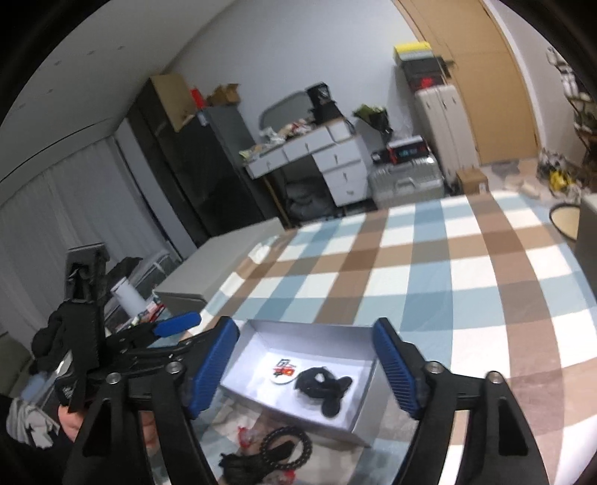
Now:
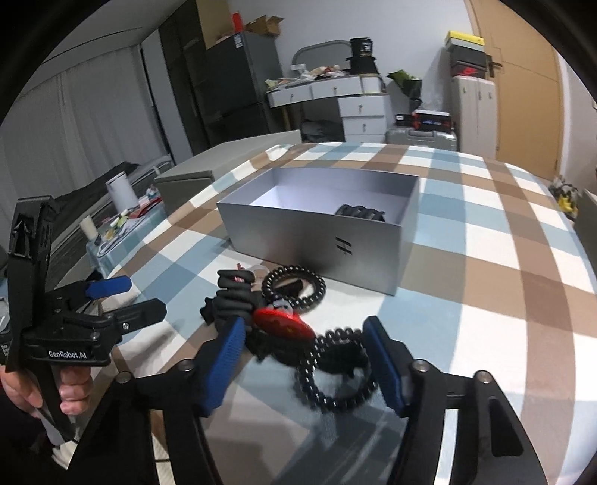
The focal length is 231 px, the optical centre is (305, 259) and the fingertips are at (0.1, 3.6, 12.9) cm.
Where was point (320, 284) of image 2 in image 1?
[306, 445]
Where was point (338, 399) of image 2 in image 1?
out of view
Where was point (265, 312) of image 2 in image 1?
out of view
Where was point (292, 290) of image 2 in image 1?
[284, 450]
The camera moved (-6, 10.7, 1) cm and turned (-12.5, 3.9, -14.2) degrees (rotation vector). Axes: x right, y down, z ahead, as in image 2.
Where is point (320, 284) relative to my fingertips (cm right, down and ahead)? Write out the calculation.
In image 1: (306, 445)
Lens distortion: too large to triangulate
Depth by eye ≈ 18.4 cm
Right of the camera = (x − centre x) × depth / focal length = (320 − 305) × 18.4 / 231 = 1.2 cm
Down from the camera = (y − centre y) × depth / focal length = (284 − 259) × 18.4 / 231 = 2.0 cm
From the fingertips = (right, down, depth) − fingertips = (1.2, 2.0, 18.4) − (0.1, 3.6, 12.9) = (1.1, -1.6, 5.5) cm
Is that point where the fingertips would close? no
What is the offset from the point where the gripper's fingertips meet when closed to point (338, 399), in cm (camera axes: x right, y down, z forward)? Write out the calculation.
In image 1: out of view, so can't triangulate
Depth by eye ≈ 11.0 cm
Right of the camera ≈ 1.9 cm
Down from the camera ≈ 7.8 cm
From the fingertips = (right, down, depth) − fingertips = (1.9, 7.8, 11.0) − (0.1, 3.6, 12.9) = (1.8, 4.2, -1.9) cm
Is that point where the fingertips would close? no
